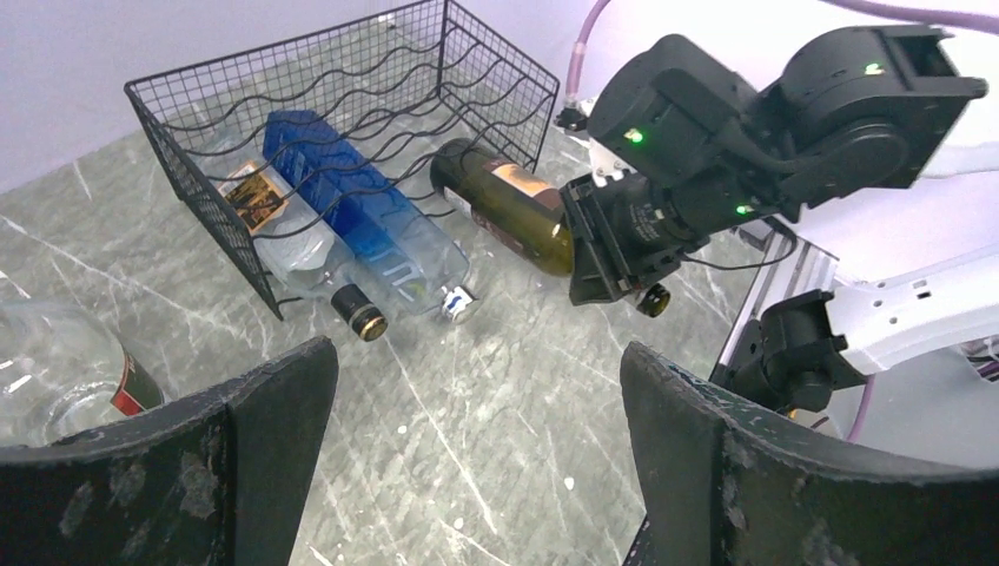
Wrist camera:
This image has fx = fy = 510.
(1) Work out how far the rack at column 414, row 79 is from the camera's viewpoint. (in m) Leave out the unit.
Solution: 0.750
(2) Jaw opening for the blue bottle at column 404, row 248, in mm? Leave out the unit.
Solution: 74
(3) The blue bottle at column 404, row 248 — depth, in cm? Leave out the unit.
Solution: 49.0
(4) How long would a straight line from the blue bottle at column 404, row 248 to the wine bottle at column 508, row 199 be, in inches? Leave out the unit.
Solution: 4.3
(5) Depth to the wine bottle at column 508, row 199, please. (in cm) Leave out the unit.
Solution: 49.1
